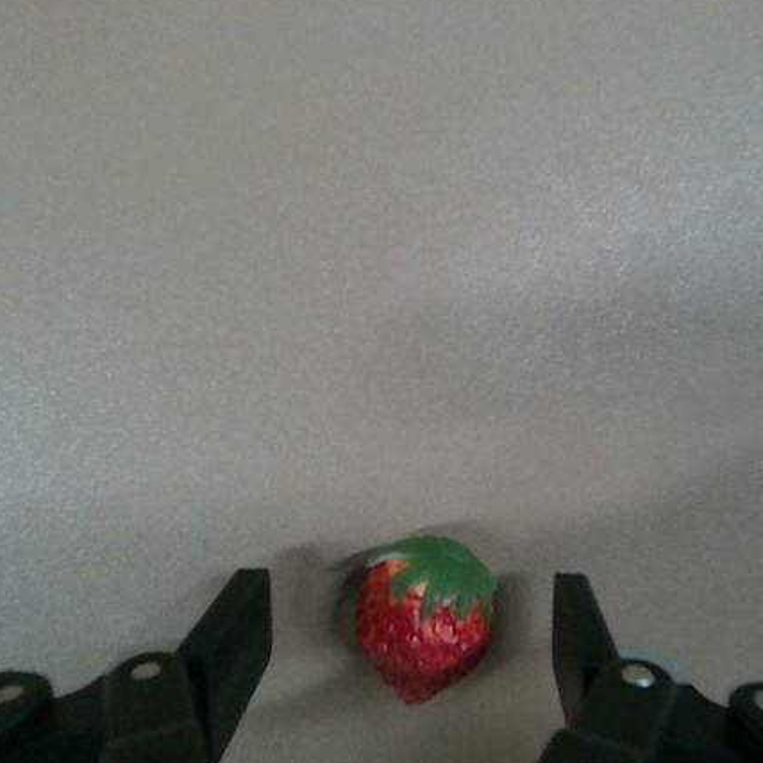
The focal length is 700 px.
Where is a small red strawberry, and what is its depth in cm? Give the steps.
Position in the image: (426, 590)
Opposite edges: (383, 548), (468, 672)
Size in the image = √((468 - 383)² + (672 - 548)²) = 150 px
Actual size ≈ 3.2 cm
Depth = focal length × actual size / size in the image = 700 × 3.2 / 150 = 14.9 cm
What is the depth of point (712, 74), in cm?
18.6
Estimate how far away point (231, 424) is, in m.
0.16
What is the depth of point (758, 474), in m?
0.18
